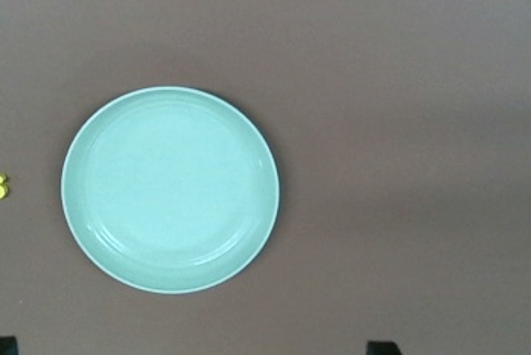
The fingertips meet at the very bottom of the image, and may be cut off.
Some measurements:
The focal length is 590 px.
Prompt: How far would my fingertips travel in a straight line to get to the blue plate at x=169, y=186, in centimetres? Format: JSON
Response: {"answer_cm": 39.4}

